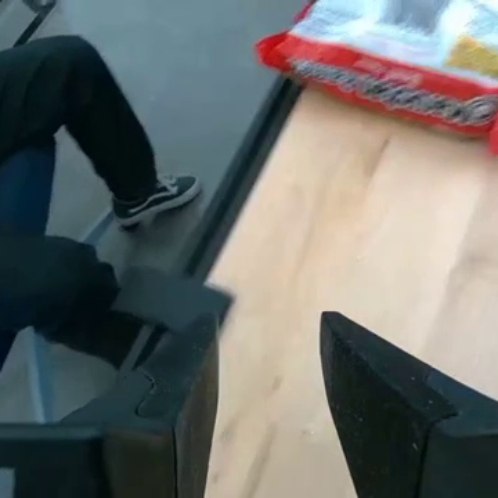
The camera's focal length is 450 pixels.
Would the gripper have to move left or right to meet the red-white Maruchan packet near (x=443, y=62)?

right

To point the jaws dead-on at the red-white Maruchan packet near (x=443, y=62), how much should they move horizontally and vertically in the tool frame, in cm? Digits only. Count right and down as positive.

8.2, -6.5

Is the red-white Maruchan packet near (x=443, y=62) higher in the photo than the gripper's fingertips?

yes

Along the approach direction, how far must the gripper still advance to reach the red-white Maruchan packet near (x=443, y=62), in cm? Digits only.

11.5

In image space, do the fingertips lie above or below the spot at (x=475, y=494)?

above

